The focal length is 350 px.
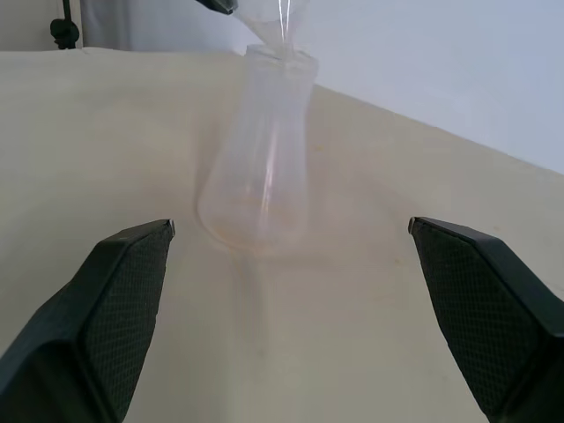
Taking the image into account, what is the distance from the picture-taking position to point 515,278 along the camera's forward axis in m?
0.065

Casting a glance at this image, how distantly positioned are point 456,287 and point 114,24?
3.445 ft

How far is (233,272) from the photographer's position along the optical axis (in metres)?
0.238

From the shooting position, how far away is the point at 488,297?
2.65 inches

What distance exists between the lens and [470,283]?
73 millimetres

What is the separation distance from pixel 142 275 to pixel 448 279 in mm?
70

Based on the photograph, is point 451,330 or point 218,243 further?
point 218,243

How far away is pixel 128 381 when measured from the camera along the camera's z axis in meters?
0.069

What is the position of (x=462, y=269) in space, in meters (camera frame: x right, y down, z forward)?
(0.041, 0.013, 0.076)

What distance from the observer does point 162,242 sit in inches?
3.64

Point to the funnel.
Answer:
[269, 25]

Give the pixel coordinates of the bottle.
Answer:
(258,176)

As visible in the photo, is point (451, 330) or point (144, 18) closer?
point (451, 330)

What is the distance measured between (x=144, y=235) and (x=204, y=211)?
198 millimetres

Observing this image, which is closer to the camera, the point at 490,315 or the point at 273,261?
the point at 490,315

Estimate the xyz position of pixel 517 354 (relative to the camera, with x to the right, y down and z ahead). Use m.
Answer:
(0.042, 0.025, 0.060)

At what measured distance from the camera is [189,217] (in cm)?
26.8

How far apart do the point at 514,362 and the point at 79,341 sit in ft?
0.244

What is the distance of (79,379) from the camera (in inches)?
2.26
